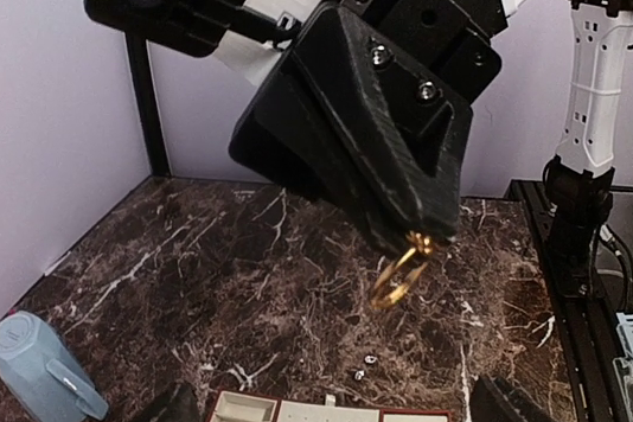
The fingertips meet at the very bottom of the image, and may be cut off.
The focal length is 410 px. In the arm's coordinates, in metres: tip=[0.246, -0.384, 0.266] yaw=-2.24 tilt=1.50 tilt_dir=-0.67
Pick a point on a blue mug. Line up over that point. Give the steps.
Blue mug: pixel (42, 372)
Spot straight below the gripper: below the image
Offset right in the image: about -0.266 m
Offset up in the image: about 0.107 m
Image right, in the arm's axes = (cos(yaw), sin(yaw)) = (cos(-2.24), sin(-2.24)) = (-0.620, -0.784)
Image up, in the arm's axes = (-sin(yaw), cos(yaw)) = (0.784, -0.620)
Move = offset right * image right + offset up * image up = -0.266 * (-0.620, -0.784) + 0.107 * (0.784, -0.620) = (0.249, 0.142) m
Goal = tip + move = (0.246, -0.384) + (0.249, 0.142) = (0.495, -0.242) m
Length of the move = sqrt(0.249^2 + 0.142^2) = 0.287 m
Lined up before moving (within 0.02 m)? 0.287 >= 0.02, so no
